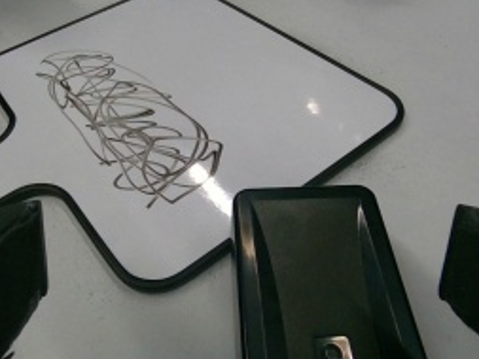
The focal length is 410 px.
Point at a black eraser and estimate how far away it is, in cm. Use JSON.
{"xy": [328, 288], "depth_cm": 11.9}
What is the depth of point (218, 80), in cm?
22.7
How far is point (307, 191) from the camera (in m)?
0.140
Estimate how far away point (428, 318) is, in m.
0.142
